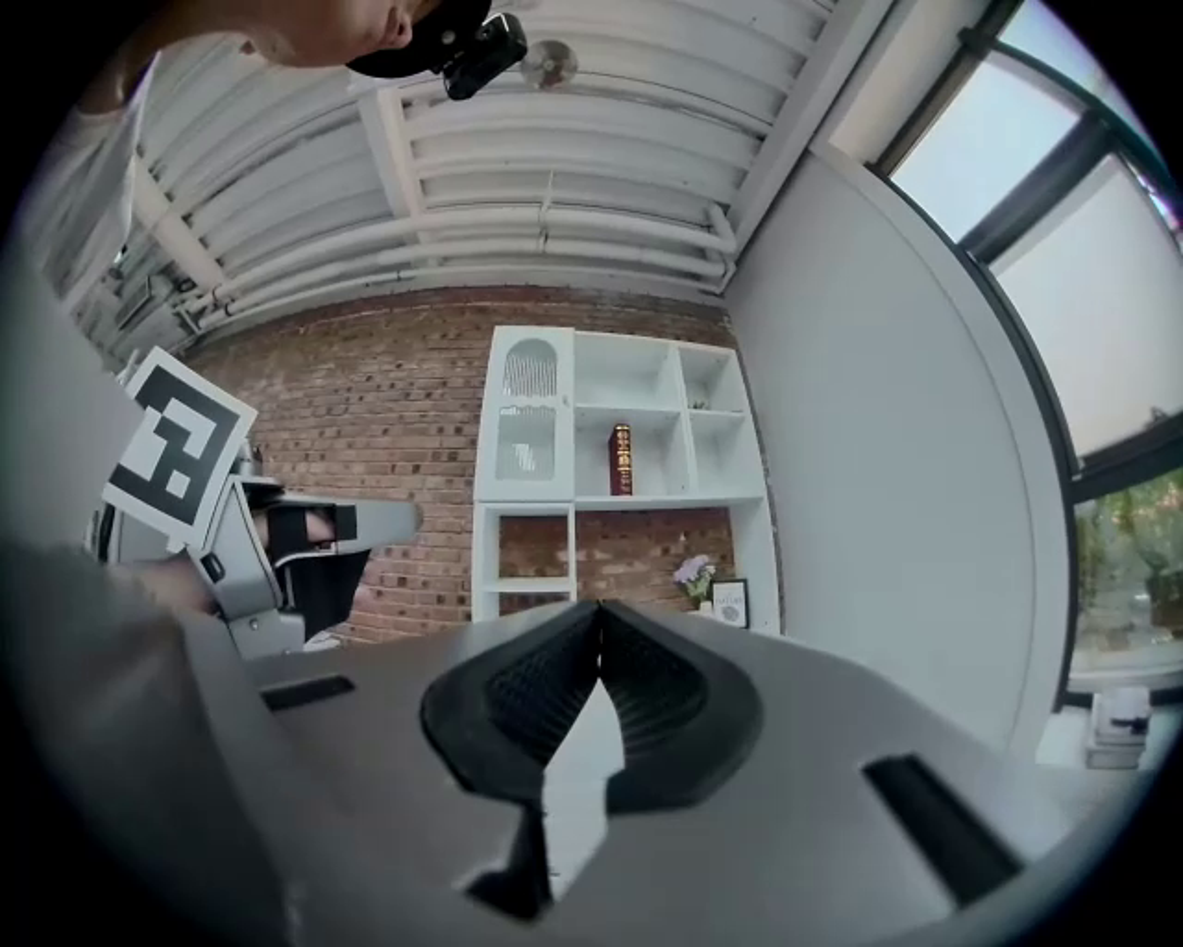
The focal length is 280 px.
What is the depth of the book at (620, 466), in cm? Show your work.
Actual span ≈ 25.1 cm
Edges: (619, 424), (622, 494)
Apparent span = √((622 - 619)² + (494 - 424)²) = 70 px
Distance = focal length · actual span / apparent span = 280 · 25.1 / 70 = 100.4 cm
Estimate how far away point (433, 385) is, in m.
1.182
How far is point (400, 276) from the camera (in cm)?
116.9
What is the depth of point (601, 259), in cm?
131.1
